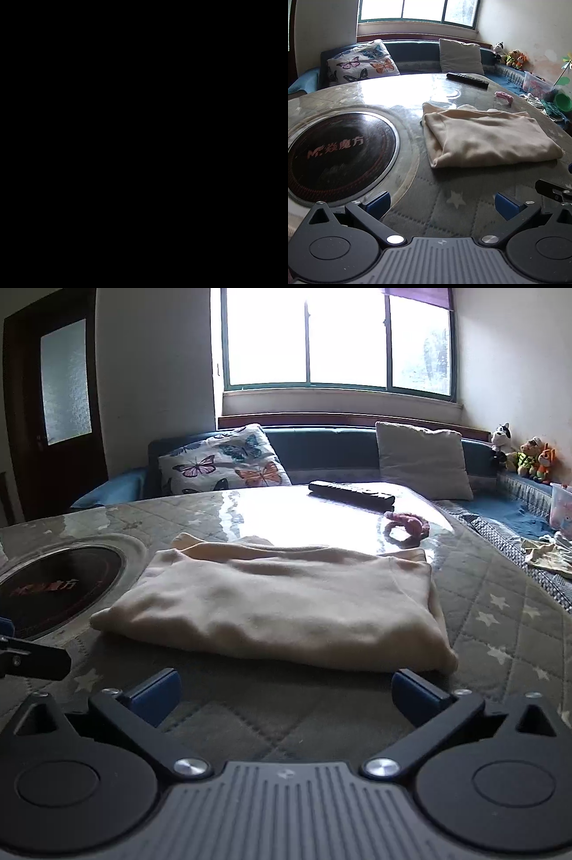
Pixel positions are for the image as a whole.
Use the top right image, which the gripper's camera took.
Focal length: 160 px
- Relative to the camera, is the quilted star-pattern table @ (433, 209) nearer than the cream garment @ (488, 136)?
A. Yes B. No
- A
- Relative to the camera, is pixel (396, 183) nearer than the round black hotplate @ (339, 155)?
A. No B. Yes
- B
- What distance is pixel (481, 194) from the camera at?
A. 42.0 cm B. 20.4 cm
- B
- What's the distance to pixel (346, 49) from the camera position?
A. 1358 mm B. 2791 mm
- A
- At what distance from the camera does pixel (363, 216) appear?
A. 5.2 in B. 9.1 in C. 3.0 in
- C
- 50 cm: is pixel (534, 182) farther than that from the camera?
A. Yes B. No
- B
